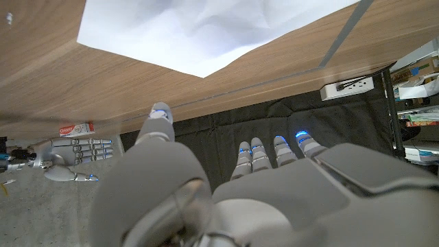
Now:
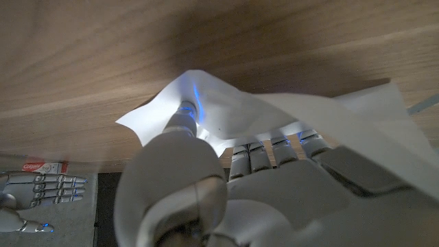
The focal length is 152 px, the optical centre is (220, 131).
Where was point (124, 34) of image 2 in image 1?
out of view
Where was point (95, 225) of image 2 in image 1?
hidden
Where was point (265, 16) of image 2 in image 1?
out of view
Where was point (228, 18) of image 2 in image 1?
out of view
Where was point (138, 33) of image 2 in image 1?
out of view
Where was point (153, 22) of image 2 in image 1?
out of view
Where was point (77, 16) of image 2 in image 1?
out of view
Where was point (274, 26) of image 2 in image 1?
out of view
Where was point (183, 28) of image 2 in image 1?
out of view
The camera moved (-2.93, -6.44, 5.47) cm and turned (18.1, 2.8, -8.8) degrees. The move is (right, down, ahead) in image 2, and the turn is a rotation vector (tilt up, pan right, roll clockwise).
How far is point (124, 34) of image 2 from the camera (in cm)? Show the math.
Match in image 1: out of view, so can't triangulate
Estimated depth ~ 6.8 cm
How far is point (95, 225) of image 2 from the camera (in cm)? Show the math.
Match in image 1: hidden, so can't triangulate
Estimated depth ~ 99.9 cm
